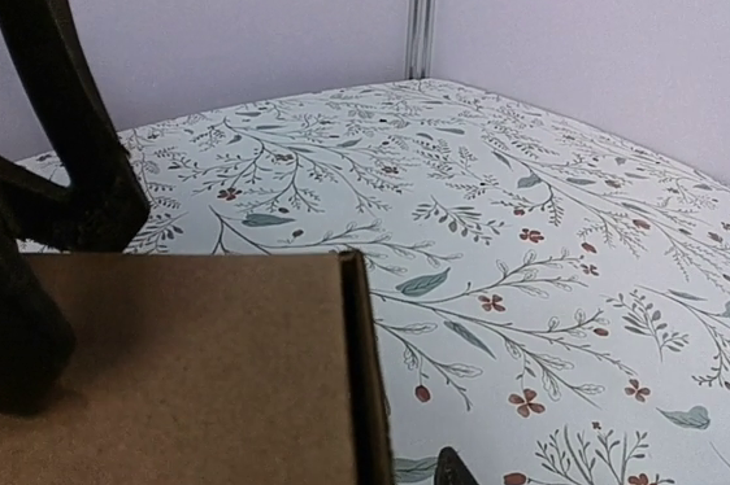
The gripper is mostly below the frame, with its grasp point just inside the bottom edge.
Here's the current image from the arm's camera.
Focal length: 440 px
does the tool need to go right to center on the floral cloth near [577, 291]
yes
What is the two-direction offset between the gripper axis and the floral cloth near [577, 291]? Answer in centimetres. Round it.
11 right, 3 down
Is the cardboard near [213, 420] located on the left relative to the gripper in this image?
yes
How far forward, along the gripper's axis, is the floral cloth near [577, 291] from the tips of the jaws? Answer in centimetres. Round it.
13
